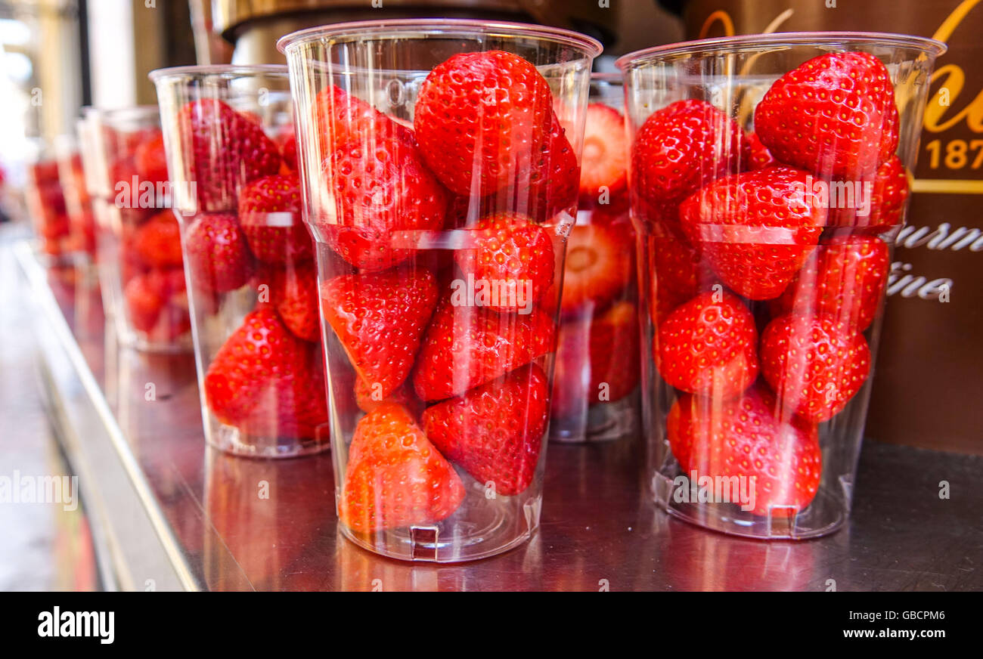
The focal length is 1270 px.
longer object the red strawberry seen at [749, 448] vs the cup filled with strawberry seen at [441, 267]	the cup filled with strawberry
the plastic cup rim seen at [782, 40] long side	0.090 m
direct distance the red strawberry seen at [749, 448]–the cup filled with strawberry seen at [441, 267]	0.102 m
